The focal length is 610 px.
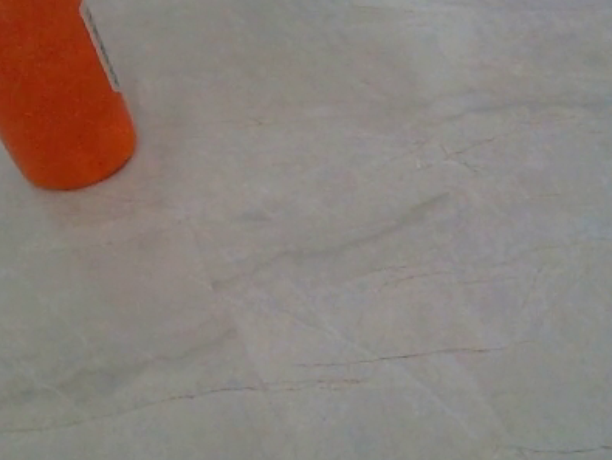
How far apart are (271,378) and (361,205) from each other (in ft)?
0.263

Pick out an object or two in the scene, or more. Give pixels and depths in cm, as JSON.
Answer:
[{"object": "orange bottle", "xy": [11, 36], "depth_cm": 21.2}]

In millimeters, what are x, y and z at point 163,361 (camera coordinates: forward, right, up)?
(196, -46, -43)

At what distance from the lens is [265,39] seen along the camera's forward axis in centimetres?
33.0

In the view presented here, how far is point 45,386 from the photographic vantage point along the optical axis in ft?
0.639

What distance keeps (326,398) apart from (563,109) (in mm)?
168

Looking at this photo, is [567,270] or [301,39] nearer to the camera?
[567,270]

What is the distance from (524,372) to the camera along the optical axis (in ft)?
0.586

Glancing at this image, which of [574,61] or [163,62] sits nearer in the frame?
[574,61]

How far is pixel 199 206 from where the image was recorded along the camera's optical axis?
0.246 meters

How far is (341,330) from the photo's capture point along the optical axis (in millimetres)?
197

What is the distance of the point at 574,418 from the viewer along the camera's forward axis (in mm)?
167

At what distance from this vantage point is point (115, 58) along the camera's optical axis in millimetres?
334

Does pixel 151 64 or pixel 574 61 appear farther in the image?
pixel 151 64

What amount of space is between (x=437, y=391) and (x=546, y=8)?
23.4 cm

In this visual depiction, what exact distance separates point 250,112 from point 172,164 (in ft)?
0.150

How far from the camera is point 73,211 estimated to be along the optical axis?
9.93 inches

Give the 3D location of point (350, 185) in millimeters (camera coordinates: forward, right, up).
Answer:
(244, 18, 18)
